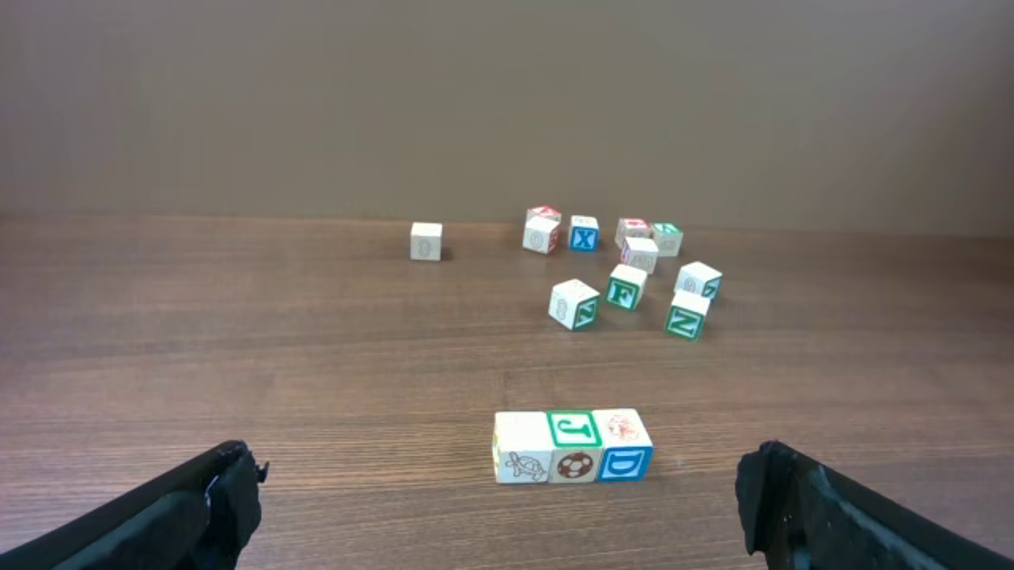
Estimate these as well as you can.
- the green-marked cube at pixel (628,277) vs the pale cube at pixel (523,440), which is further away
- the green-marked cube
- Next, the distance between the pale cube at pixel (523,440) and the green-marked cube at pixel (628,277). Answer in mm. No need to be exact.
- 234mm
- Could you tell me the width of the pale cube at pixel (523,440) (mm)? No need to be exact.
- 36mm
